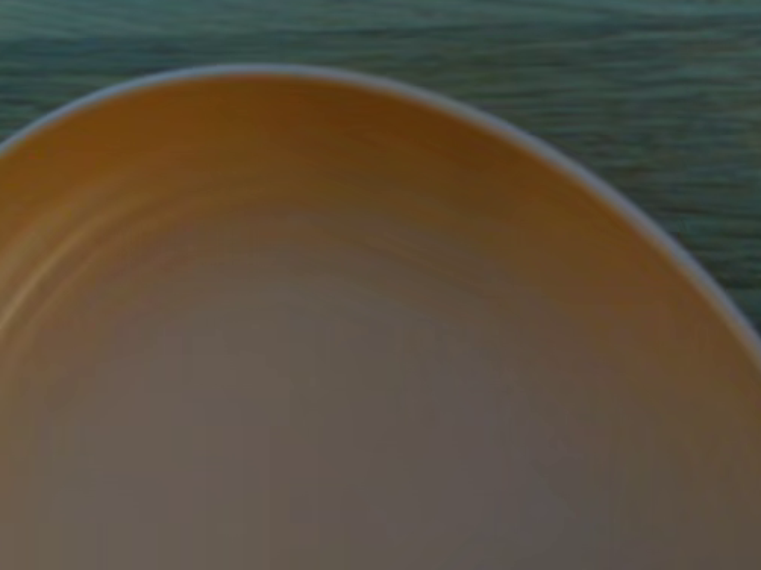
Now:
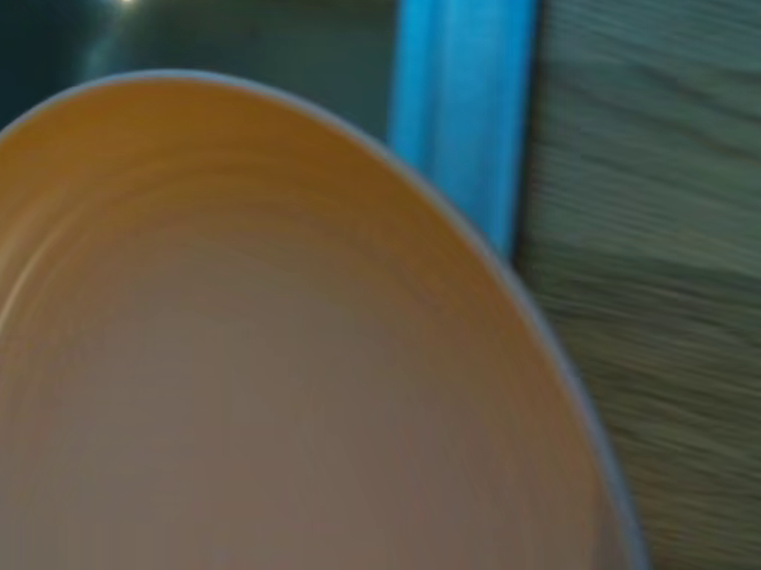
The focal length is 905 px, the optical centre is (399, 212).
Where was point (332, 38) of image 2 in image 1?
out of view
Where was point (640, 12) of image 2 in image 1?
out of view
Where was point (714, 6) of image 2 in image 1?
out of view
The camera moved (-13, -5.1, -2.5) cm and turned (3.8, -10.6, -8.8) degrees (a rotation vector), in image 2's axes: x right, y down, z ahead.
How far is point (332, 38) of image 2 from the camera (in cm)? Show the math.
Same point in image 1: out of view, so can't triangulate
Depth by eye ~ 48.1 cm
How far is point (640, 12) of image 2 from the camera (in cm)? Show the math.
Same point in image 1: out of view, so can't triangulate
Depth by eye ~ 27.1 cm
